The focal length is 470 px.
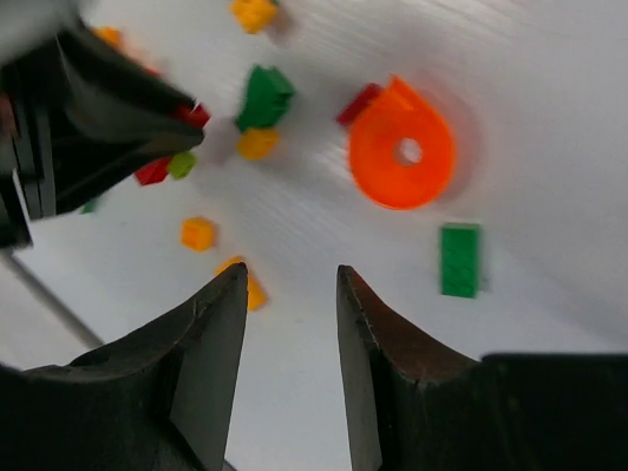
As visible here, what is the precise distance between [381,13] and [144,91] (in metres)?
0.110

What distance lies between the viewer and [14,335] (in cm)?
43.0

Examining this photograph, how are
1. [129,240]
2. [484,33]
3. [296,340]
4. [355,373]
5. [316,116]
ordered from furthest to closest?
[129,240] → [296,340] → [316,116] → [484,33] → [355,373]

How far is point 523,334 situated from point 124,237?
0.842 ft

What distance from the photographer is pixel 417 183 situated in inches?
7.81

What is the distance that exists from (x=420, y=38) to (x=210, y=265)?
0.177 m

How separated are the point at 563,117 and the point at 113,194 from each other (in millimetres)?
274

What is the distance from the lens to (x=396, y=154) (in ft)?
0.681

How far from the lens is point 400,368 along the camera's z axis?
0.068 metres

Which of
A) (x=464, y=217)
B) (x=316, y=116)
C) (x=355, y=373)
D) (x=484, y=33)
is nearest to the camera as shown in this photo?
(x=355, y=373)

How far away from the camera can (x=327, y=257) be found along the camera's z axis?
247 millimetres

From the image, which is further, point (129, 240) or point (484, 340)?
point (129, 240)

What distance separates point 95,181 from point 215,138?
0.082 metres

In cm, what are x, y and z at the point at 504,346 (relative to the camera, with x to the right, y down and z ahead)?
(8.6, 5.0, 21.2)

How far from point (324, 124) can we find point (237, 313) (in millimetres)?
124

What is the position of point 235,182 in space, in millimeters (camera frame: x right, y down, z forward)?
(-45, -30, 263)

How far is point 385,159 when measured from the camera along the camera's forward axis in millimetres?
207

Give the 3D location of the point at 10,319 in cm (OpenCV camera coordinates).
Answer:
(-28.2, 7.8, 42.5)

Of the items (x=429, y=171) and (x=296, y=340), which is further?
(x=296, y=340)

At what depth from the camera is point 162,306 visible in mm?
322

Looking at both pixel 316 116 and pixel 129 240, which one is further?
pixel 129 240

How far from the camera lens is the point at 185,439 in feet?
0.263

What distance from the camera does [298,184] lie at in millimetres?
244
